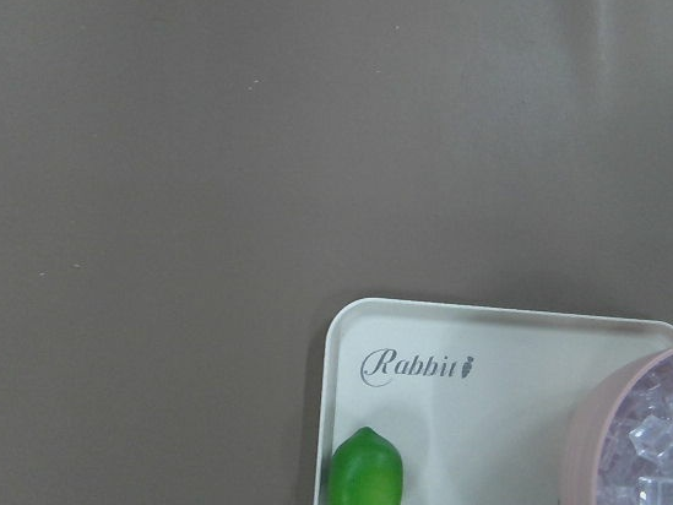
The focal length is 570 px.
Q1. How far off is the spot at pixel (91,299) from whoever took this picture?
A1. 383 mm

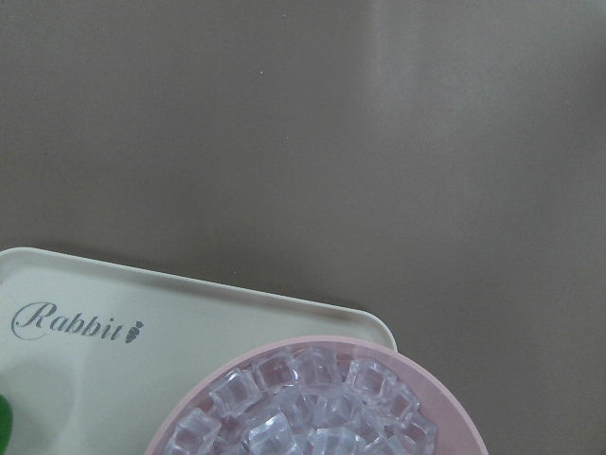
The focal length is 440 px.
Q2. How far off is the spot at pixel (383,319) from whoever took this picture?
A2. 355 mm

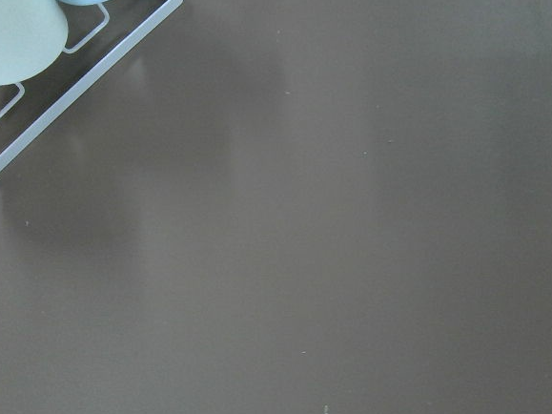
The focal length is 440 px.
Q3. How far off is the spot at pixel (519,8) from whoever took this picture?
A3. 370 mm

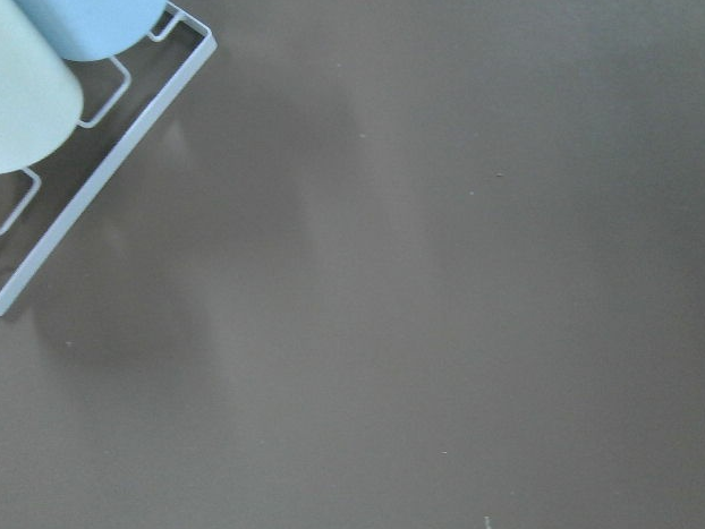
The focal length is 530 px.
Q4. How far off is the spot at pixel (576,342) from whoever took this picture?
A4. 314 mm

